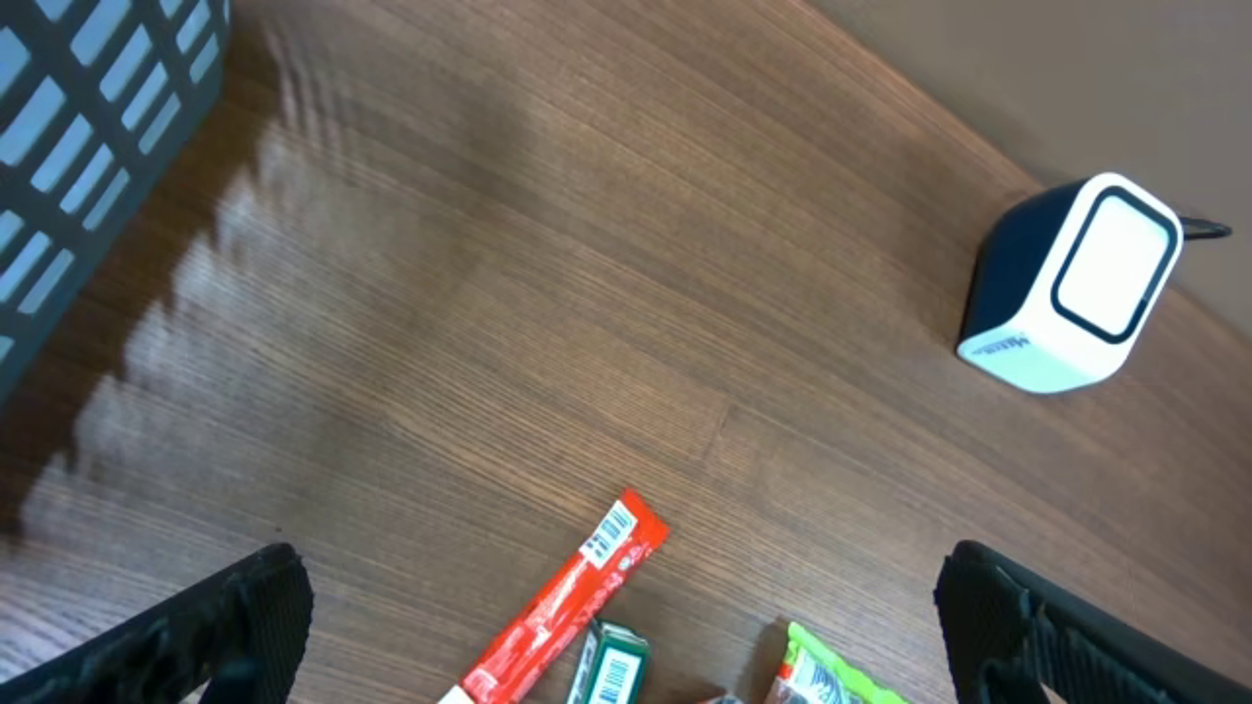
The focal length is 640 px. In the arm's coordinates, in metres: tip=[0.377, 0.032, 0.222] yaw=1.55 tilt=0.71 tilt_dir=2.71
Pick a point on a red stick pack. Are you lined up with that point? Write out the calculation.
Red stick pack: at (580, 595)
Where the gripper would land, going straight down: (469, 503)
Gap right in the image ~ 0.056 m
Gap up in the image ~ -0.045 m
Image right, in the arm's axes = (cos(yaw), sin(yaw)) = (cos(1.55), sin(1.55)) = (0.021, 1.000)
Image up, in the arm's axes = (-sin(yaw), cos(yaw)) = (-1.000, 0.021)
Move = gap right * image right + gap up * image up = 0.056 * (0.021, 1.000) + (-0.045) * (-1.000, 0.021) = (0.046, 0.055) m
Goal = tip + move = (0.377, 0.032) + (0.046, 0.055) = (0.423, 0.087) m
Distance to move = sqrt(0.046**2 + 0.055**2) = 0.072 m
Lined up (within 0.02 m)? 0.072 >= 0.02, so no
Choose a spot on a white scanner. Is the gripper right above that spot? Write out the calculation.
White scanner: at (1076, 288)
Where the gripper would land, going straight down: (469, 503)
Gap right in the image ~ 0.345 m
Gap up in the image ~ 0.128 m
Image right, in the arm's axes = (cos(yaw), sin(yaw)) = (cos(1.55), sin(1.55)) = (0.021, 1.000)
Image up, in the arm's axes = (-sin(yaw), cos(yaw)) = (-1.000, 0.021)
Move = gap right * image right + gap up * image up = 0.345 * (0.021, 1.000) + 0.128 * (-1.000, 0.021) = (-0.121, 0.348) m
Goal = tip + move = (0.377, 0.032) + (-0.121, 0.348) = (0.256, 0.380) m
Distance to move = sqrt((-0.121)**2 + 0.348**2) = 0.368 m
Lined up (within 0.02 m)? 0.368 >= 0.02, so no
